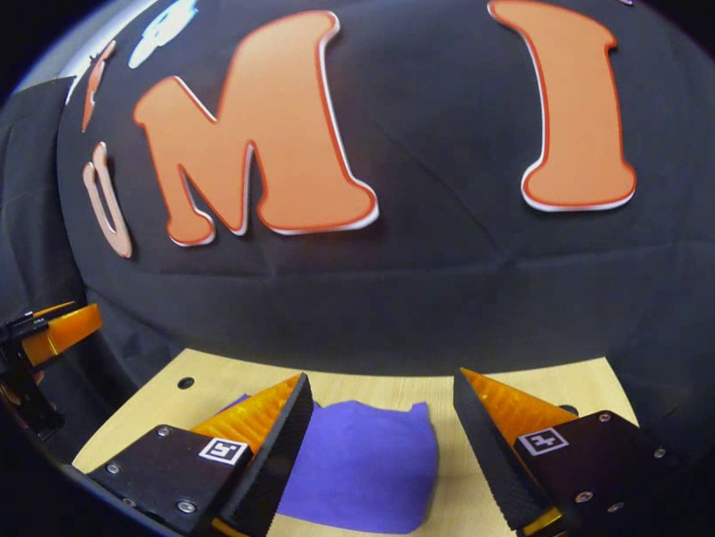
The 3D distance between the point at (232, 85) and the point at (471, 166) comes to 18.4 cm.
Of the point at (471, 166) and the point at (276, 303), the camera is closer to the point at (471, 166).
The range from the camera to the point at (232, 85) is 15.1 cm.
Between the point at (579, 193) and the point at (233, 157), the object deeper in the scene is the point at (233, 157).
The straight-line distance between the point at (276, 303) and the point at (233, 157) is 17.4 cm.
